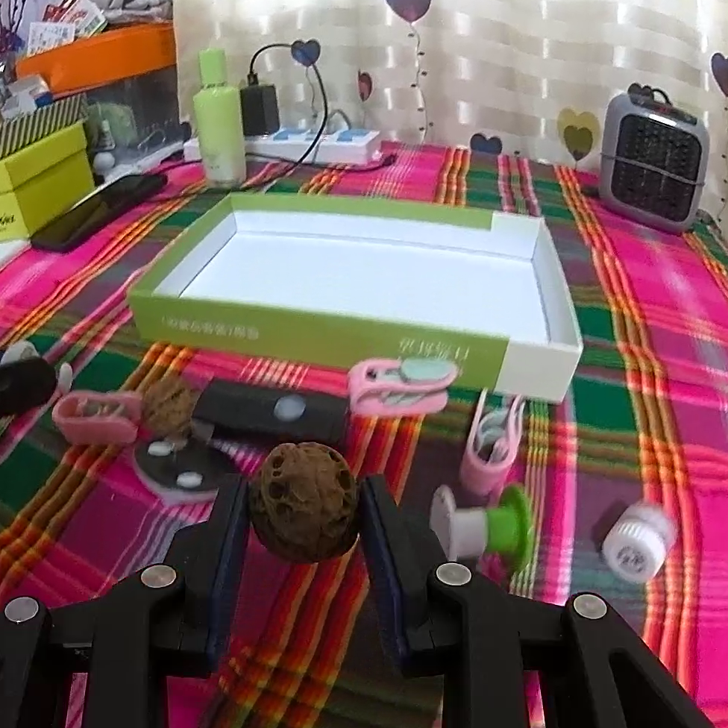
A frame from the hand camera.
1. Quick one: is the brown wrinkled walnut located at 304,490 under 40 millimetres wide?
yes
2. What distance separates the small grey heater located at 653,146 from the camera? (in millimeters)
approx. 307 millimetres
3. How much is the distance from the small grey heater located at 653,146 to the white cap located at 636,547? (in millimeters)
approx. 404 millimetres
